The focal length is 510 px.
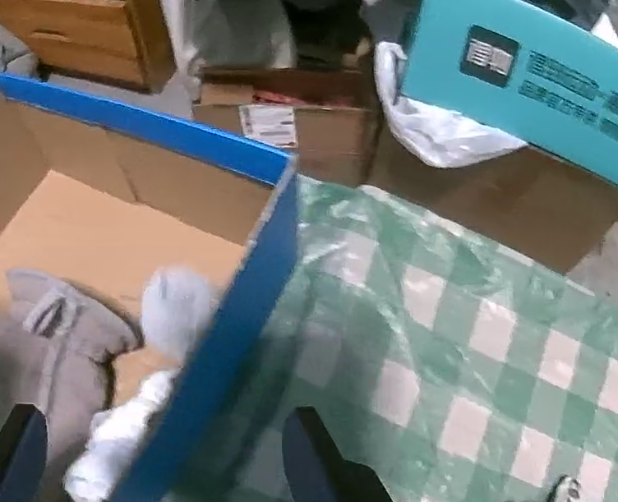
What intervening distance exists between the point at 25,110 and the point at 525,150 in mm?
467

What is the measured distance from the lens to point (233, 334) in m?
0.241

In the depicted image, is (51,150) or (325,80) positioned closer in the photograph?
(51,150)

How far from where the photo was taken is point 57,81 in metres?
0.907

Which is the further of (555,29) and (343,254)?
(555,29)

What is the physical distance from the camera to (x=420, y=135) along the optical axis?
500 mm

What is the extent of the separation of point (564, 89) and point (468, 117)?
4.26 inches

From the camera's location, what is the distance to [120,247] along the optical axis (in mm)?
336

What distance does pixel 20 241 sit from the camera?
0.337 m

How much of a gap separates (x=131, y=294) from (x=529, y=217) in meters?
0.494

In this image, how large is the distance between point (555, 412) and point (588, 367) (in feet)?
0.138

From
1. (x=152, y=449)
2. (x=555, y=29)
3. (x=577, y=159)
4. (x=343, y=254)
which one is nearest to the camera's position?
(x=152, y=449)

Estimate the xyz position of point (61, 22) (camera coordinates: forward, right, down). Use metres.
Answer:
(0.765, -0.413, -0.424)

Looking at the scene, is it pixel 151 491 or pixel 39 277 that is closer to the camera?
pixel 151 491

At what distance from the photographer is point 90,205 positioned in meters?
0.353

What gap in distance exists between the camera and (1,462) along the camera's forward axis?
76 millimetres

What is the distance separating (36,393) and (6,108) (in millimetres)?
205

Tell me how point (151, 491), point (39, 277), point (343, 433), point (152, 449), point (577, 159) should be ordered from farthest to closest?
1. point (577, 159)
2. point (343, 433)
3. point (39, 277)
4. point (151, 491)
5. point (152, 449)

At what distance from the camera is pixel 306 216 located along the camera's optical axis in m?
0.347

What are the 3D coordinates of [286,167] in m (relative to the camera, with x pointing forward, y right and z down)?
(0.240, -0.010, -0.040)

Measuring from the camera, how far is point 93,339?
260 mm

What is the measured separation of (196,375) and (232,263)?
0.138m

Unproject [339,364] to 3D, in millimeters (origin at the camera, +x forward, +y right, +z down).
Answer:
(302, 20, 67)
